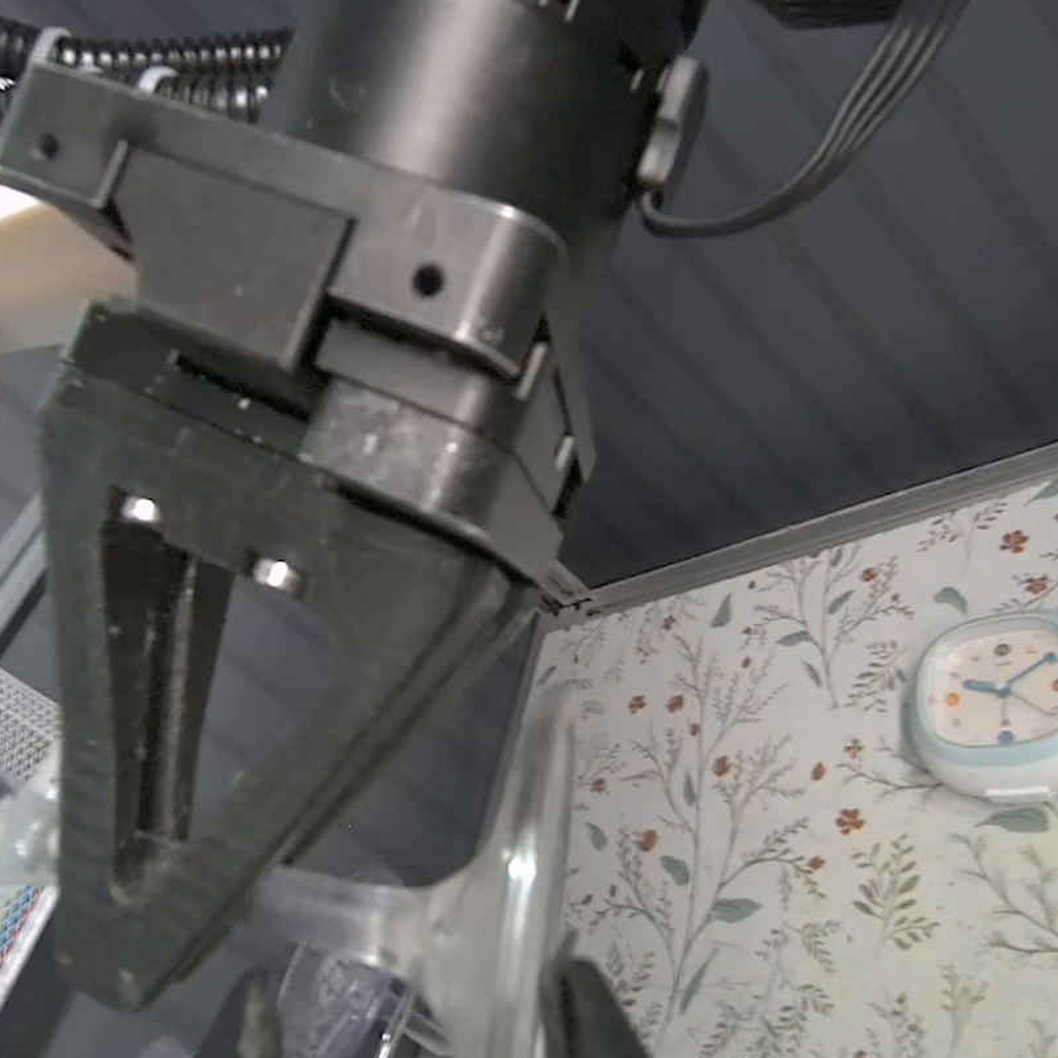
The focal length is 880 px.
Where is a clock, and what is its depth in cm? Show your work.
Location: (1019, 719)
Edge pixels: (1002, 615), (1034, 801)
Span in pixels = sqrt((1034 - 1002)^2 + (801 - 615)^2) = 189 px
Real span ≈ 9.8 cm
Depth = focal length * real span / span in pixels = 880 * 9.8 / 189 = 45.6 cm
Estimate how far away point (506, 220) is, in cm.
8.8
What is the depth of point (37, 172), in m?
0.101
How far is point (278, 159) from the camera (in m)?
0.096
